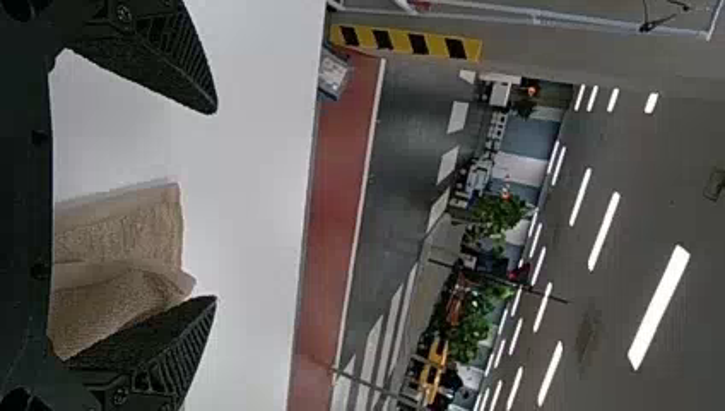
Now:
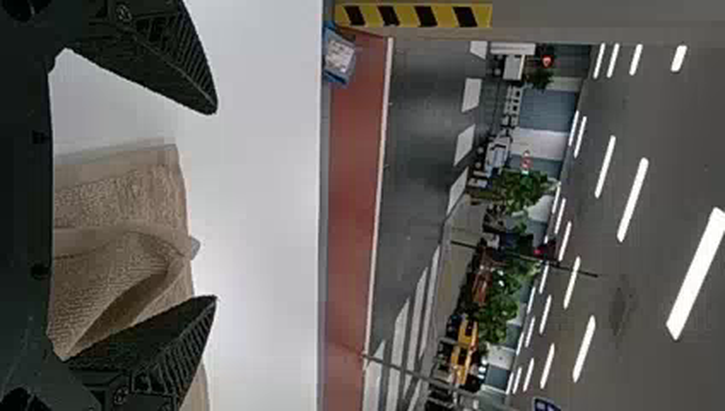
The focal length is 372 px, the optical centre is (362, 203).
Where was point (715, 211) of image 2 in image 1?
[677, 248]
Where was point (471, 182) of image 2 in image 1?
[452, 202]
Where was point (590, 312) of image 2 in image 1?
[558, 337]
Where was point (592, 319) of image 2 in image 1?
[559, 344]
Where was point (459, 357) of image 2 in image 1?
[428, 375]
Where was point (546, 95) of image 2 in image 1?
[529, 122]
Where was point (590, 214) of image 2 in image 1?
[564, 242]
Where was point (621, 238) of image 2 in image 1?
[592, 267]
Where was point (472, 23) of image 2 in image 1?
[462, 55]
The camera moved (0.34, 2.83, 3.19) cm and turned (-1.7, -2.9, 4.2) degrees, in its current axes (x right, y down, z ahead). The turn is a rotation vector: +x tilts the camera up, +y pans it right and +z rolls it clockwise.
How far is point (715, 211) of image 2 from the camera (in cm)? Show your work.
Match in image 1: (677, 248)
Lens distortion: small
Corrected for the turn = (677, 248) rotated by (1.7, 2.9, -4.2) degrees = (712, 214)
Parallax in x = 712 - 715 = -3 px, too small to triangulate
Estimated depth ≈ 311.8 cm
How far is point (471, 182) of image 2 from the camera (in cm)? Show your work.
Match in image 1: (452, 202)
Lens distortion: small
Corrected for the turn = (452, 202) rotated by (1.7, 2.9, -4.2) degrees = (472, 183)
Parallax in x = 472 - 471 = 1 px, too small to triangulate
Estimated depth ≈ 899.0 cm
